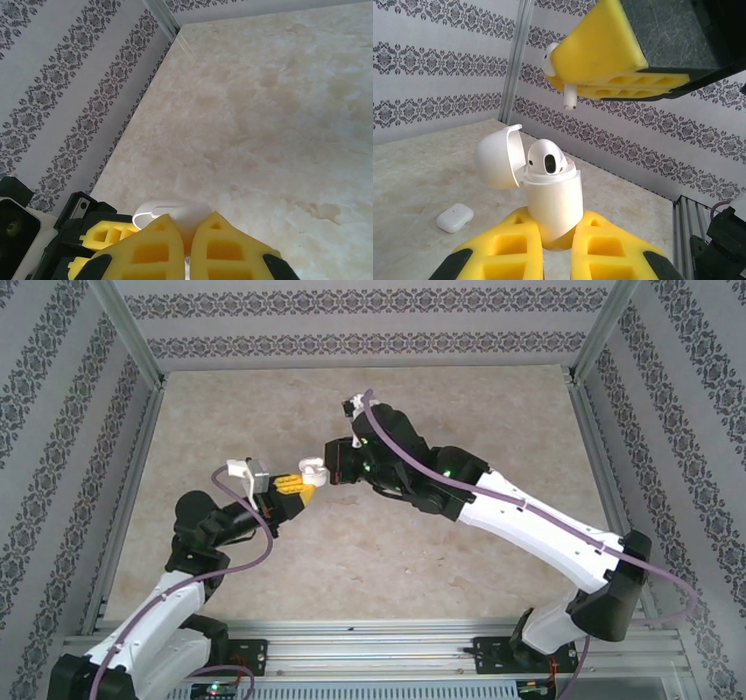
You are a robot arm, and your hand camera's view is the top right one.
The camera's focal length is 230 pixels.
far object the closed white rounded case at 454,217 vs the white charging case at 553,195:
closed white rounded case
far object the point at 415,190 vs the point at 740,205:
point at 415,190
far object the point at 449,64 vs the point at 403,172:
point at 449,64
far object the point at 632,218 vs the point at 529,224:
point at 632,218
the white charging case at 553,195 ↔ the closed white rounded case at 454,217 distance (cm):
37.9
camera range to the point at 702,146 (cm):
68.9
